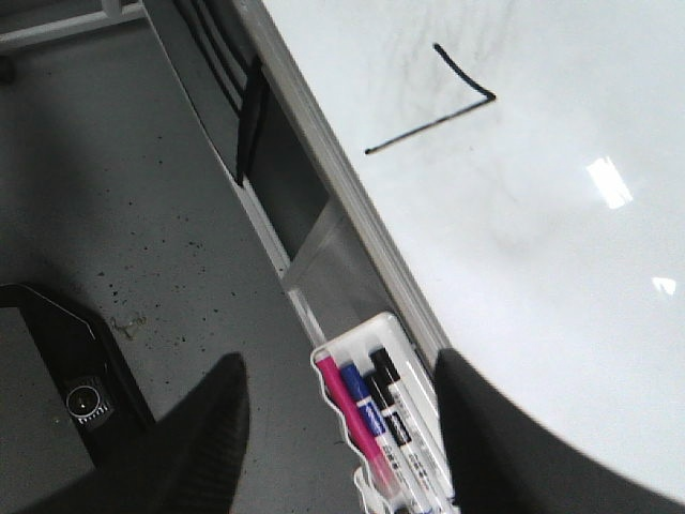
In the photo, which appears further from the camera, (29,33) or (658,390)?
(29,33)

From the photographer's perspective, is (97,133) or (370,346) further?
(97,133)

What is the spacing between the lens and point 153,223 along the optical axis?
112.4 cm

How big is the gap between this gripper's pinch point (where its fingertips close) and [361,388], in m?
0.342

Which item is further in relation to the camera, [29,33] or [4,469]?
[29,33]

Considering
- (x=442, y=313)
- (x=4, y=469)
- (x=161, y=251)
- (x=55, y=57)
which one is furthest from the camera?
(x=55, y=57)

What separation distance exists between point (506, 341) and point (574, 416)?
50 millimetres

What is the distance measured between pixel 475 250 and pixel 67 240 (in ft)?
3.295

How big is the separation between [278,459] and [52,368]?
0.453 metres

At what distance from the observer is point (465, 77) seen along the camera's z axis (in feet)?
0.935

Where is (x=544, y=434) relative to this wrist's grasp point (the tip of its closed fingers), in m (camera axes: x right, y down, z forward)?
(0.029, -0.004, -0.038)

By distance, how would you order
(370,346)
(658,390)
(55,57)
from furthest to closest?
(55,57)
(370,346)
(658,390)

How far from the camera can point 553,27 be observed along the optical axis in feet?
0.849

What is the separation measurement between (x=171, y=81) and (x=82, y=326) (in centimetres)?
61.4

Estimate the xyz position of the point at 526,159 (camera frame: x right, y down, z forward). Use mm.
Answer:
(93, -45, 274)

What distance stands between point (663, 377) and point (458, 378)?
0.205 m

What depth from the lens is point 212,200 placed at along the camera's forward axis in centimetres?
116.7

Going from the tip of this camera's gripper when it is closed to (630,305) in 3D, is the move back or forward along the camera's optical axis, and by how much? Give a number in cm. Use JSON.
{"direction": "forward", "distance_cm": 14.0}

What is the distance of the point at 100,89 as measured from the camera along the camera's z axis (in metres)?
1.188

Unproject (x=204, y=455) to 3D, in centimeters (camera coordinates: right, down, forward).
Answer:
(-2.1, 3.1, 7.9)

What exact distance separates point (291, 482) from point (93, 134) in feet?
2.777

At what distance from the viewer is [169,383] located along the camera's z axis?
3.383ft

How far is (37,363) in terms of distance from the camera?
31.59 inches

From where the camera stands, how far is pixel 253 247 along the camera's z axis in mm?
1154

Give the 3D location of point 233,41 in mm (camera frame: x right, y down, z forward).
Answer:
(-106, -193, 497)

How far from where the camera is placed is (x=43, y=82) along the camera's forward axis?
3.812 ft

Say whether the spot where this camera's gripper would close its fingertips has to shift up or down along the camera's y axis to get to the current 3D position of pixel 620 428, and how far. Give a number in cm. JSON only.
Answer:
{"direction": "down", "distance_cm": 6.1}
